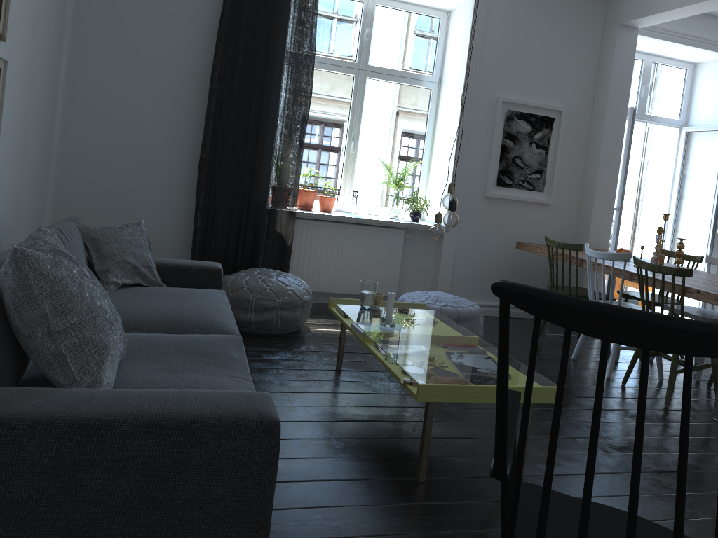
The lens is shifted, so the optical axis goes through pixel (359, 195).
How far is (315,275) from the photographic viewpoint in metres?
5.13

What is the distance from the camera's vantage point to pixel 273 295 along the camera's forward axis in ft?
13.2

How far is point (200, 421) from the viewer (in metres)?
1.52

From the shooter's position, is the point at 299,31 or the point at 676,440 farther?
the point at 299,31

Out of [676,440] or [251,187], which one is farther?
[251,187]

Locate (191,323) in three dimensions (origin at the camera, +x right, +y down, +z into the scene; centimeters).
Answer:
(-75, 57, 275)

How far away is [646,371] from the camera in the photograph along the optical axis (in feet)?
2.65

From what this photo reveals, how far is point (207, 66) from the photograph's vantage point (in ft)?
15.6

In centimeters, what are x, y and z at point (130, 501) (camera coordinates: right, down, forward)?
(-55, 73, 148)

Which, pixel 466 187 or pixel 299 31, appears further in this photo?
pixel 466 187

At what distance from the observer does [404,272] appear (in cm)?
545

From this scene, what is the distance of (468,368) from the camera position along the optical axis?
25.1 ft

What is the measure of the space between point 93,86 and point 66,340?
330 centimetres

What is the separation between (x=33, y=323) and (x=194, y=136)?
3232mm

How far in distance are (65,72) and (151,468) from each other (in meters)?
3.67

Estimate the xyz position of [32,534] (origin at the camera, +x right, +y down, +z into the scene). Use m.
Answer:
(-0.75, 0.78, 1.42)

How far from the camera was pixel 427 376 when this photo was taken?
27.6 feet

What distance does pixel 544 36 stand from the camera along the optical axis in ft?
18.2

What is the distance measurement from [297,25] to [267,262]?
1.87 m

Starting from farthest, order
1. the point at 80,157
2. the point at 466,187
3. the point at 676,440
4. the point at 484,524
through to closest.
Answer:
1. the point at 466,187
2. the point at 80,157
3. the point at 676,440
4. the point at 484,524

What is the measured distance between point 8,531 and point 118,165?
11.5 ft

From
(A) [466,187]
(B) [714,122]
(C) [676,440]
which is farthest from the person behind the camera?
(B) [714,122]

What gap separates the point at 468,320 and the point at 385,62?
8.79 ft
